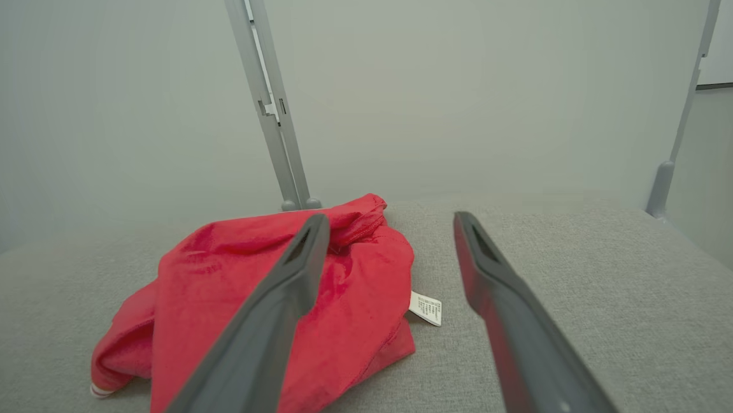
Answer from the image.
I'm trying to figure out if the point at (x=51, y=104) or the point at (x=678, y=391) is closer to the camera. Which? The point at (x=678, y=391).
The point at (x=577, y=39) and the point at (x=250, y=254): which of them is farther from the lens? The point at (x=577, y=39).
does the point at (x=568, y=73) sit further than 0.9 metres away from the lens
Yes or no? No.
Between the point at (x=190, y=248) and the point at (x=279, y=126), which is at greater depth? The point at (x=279, y=126).
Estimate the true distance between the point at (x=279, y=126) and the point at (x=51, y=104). 0.586 metres.
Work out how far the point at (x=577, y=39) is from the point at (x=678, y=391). 0.724 metres.
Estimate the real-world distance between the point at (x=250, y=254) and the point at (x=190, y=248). 0.051 metres.
